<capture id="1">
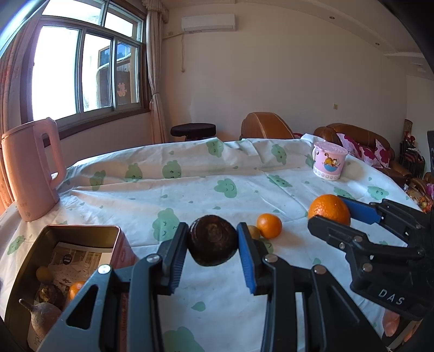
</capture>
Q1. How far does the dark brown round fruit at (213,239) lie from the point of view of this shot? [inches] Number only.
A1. 4.2

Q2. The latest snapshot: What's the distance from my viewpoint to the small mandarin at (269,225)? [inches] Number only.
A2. 7.9

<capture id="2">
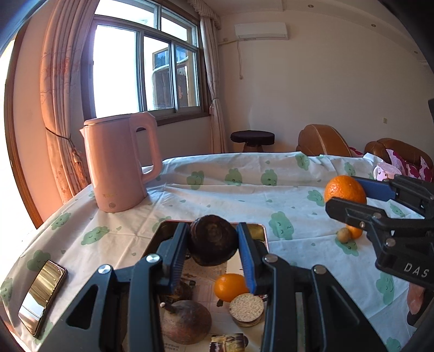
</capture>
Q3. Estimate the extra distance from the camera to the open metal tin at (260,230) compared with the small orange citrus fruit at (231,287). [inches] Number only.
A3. 2.6

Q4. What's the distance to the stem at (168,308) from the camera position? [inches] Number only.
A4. 4.3

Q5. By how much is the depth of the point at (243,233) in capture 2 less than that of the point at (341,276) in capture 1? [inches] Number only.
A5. 1.2

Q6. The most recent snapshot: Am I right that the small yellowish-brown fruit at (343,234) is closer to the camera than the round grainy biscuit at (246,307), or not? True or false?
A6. false

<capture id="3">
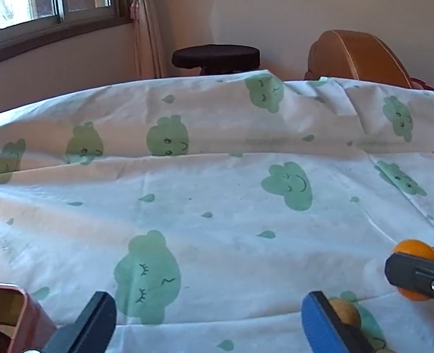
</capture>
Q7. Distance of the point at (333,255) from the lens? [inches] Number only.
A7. 7.6

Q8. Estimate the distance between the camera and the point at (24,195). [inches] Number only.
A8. 10.0

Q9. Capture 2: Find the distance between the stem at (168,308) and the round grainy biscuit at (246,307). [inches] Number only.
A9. 2.8

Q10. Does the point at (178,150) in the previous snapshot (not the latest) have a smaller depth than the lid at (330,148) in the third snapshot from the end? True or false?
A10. false

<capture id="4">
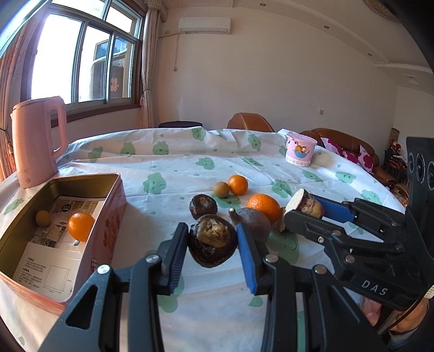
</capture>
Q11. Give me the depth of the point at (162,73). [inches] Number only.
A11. 81.6

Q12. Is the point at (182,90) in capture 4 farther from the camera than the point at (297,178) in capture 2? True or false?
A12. true

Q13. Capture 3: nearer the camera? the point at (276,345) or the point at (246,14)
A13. point at (276,345)

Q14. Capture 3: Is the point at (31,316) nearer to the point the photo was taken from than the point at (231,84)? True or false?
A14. true

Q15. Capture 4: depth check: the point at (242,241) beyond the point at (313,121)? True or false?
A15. false

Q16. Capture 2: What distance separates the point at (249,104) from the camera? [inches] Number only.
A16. 89.6

